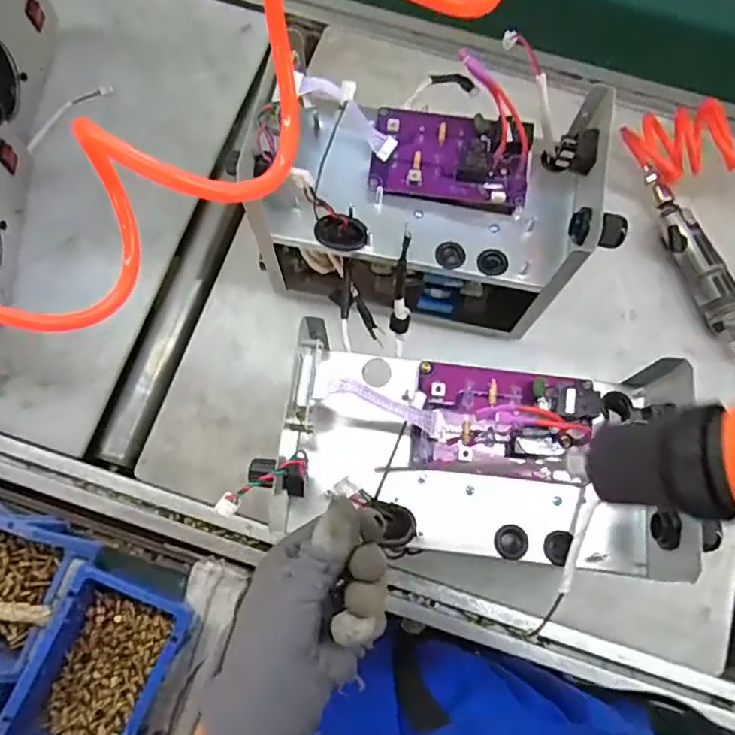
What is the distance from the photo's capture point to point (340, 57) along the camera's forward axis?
745 mm

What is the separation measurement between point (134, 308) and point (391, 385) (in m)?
0.331

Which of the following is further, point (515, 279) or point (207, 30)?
point (207, 30)

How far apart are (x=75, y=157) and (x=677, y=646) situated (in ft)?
2.719

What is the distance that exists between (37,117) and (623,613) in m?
0.845

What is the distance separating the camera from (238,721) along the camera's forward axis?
0.989 feet

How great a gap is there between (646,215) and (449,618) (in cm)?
48.7

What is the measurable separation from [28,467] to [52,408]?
0.207 ft

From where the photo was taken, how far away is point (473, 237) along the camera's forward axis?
52.7cm

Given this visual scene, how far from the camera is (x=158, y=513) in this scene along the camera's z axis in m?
0.596

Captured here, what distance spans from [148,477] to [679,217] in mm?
631

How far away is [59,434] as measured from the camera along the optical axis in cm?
61.3

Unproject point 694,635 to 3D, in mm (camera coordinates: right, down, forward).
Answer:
(313, 256, 568)

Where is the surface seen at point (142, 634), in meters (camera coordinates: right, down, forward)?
(-0.193, 0.229, 0.509)

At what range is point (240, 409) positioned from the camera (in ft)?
2.031

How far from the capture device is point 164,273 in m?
0.672

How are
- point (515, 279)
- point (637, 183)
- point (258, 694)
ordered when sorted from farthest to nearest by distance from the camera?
point (637, 183) > point (515, 279) > point (258, 694)

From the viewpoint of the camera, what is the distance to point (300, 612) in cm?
31.9

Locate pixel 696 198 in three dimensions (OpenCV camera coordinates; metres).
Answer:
(0.382, -0.196, 0.691)

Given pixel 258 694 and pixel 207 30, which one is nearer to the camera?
pixel 258 694

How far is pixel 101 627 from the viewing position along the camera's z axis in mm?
513

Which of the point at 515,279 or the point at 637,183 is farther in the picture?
the point at 637,183

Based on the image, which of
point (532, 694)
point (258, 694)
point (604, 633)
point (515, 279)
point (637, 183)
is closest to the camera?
point (258, 694)
